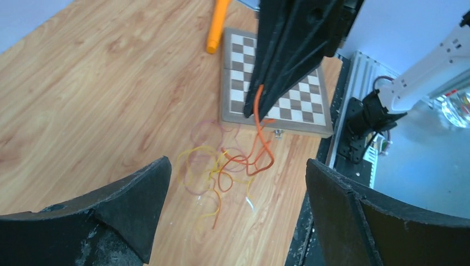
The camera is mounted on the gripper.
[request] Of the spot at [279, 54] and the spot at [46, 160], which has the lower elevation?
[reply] The spot at [46, 160].
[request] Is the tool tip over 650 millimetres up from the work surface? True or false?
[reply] False.
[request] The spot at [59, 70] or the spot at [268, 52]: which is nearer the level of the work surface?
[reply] The spot at [59, 70].
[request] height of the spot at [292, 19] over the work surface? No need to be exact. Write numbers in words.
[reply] Four hundred millimetres.
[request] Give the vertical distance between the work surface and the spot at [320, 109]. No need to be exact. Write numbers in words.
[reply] Twenty-two millimetres.
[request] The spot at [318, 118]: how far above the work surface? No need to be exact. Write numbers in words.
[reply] Twenty-two millimetres.
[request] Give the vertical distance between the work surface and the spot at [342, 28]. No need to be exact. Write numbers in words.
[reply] Three hundred ninety-four millimetres.
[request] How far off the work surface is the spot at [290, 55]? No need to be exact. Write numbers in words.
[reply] Three hundred eighty-five millimetres.
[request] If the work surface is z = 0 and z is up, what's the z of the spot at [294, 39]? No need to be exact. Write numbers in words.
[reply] Three hundred ninety-three millimetres.
